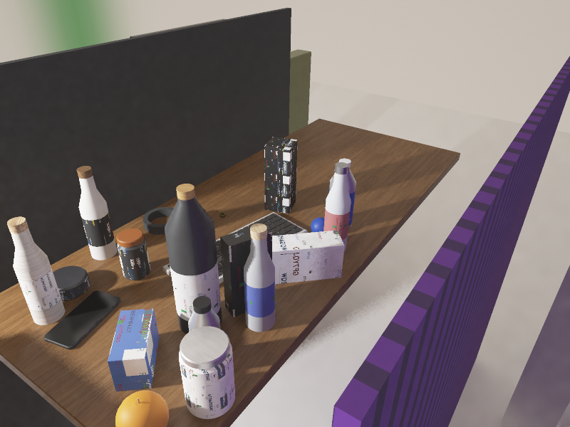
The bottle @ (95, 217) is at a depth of 1038 millimetres.
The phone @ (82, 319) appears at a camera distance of 919 millimetres.
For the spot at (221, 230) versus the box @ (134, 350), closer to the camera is the box @ (134, 350).
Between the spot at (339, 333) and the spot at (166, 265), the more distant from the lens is the spot at (339, 333).
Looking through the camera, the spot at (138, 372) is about 769 millimetres away.
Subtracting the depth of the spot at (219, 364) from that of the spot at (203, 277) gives 137 millimetres.
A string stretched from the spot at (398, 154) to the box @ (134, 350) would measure 1193 millimetres.
